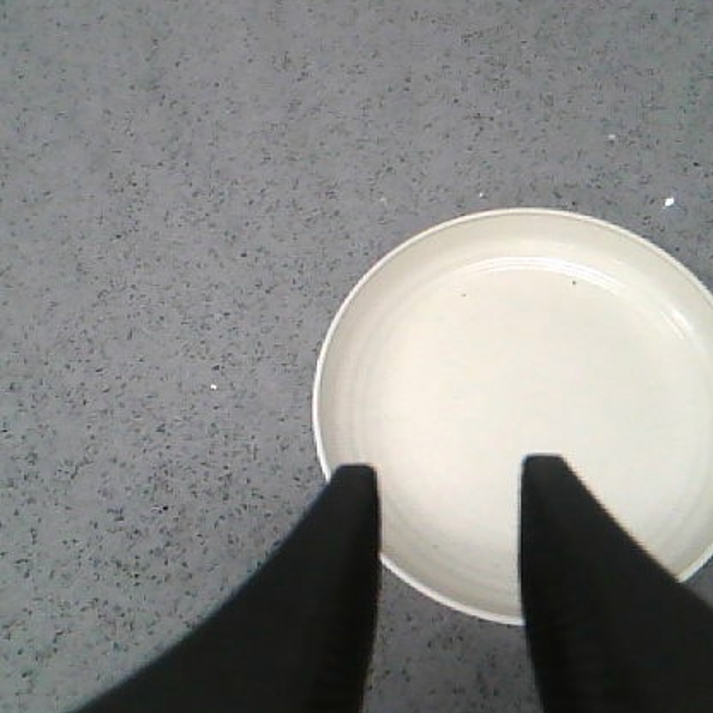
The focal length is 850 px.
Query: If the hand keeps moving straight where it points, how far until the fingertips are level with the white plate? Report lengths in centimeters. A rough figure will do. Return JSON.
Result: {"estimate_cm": 27}
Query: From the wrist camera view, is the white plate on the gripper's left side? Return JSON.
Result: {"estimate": false}
